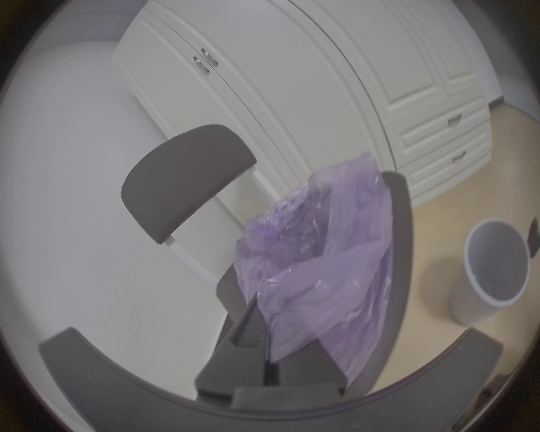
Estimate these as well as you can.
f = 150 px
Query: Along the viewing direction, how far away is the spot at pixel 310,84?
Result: Approx. 38.3 centimeters.
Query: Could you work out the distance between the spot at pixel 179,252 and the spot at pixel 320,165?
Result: Approx. 56.5 centimeters.
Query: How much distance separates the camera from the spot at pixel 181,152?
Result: Approx. 33.2 centimeters.
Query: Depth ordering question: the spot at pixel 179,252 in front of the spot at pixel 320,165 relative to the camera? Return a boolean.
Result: True
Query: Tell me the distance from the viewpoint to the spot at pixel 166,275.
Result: Approx. 55.4 centimeters.
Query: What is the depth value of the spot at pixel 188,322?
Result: Approx. 52.4 centimeters.
